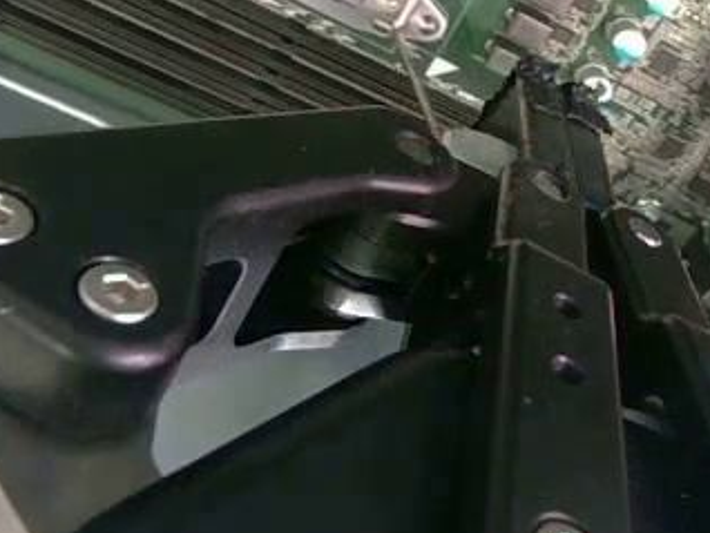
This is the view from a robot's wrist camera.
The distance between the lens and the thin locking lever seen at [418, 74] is 9.0 in.
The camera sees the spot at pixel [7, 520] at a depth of 2.7 in.
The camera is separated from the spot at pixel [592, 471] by 2.8 in.
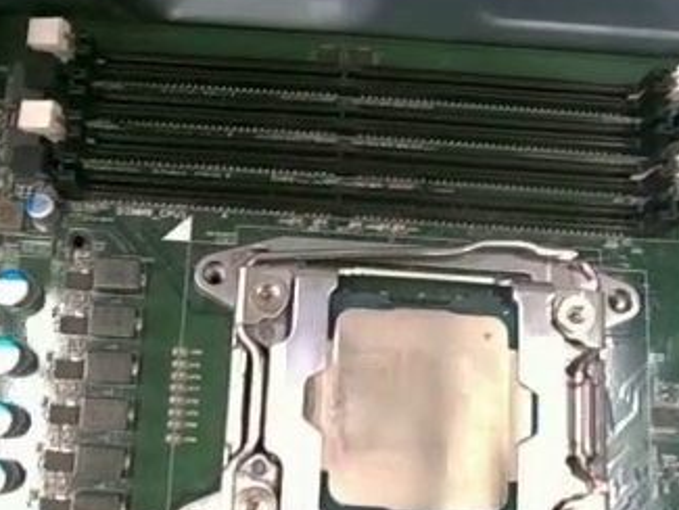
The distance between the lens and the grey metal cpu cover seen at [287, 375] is 7.1 in.
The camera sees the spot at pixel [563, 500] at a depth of 7.2 in.
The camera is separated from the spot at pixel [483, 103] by 8.1 in.
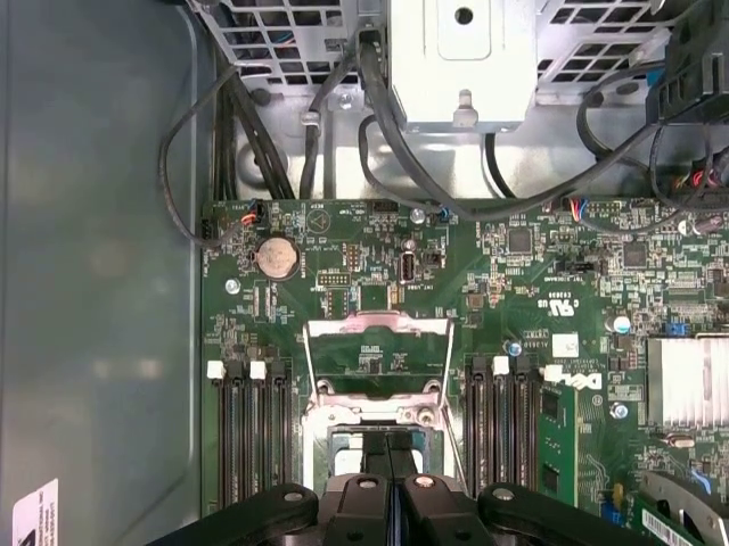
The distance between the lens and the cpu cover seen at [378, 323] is 8.8 in.
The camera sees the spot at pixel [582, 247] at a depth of 9.0 in.
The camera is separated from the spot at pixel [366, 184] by 9.6 in.
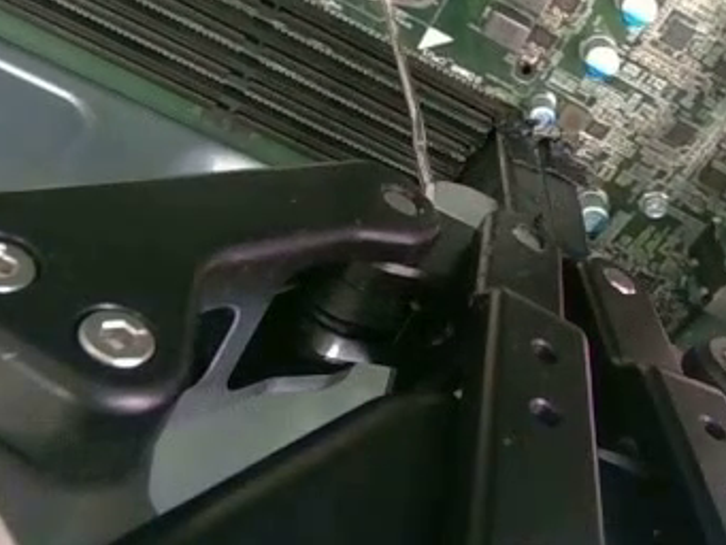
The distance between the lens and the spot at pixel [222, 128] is 8.8 in.
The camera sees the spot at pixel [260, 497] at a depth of 2.8 in.
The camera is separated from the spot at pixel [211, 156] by 8.8 in.
